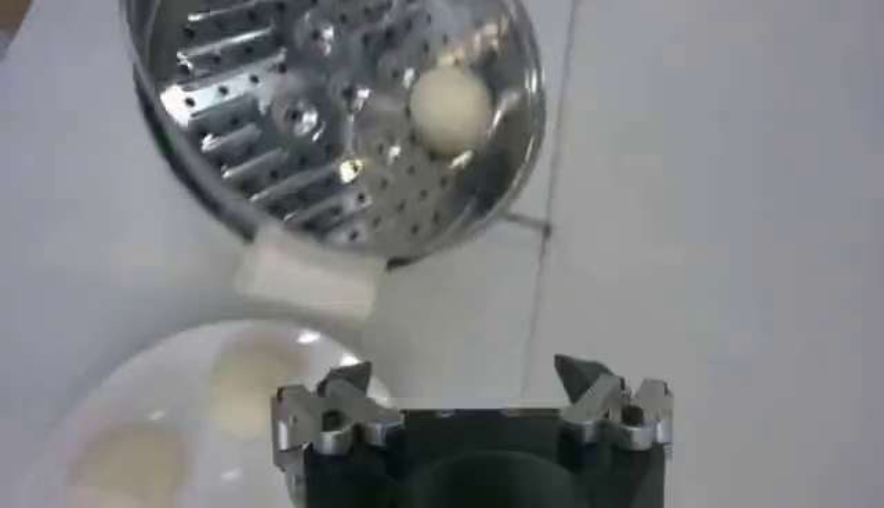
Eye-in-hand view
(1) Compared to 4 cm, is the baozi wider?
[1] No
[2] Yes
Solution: 2
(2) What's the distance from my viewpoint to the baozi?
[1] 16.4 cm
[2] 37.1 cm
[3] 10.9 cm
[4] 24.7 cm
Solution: 2
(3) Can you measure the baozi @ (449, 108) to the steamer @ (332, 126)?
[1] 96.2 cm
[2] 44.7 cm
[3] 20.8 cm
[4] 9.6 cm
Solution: 4
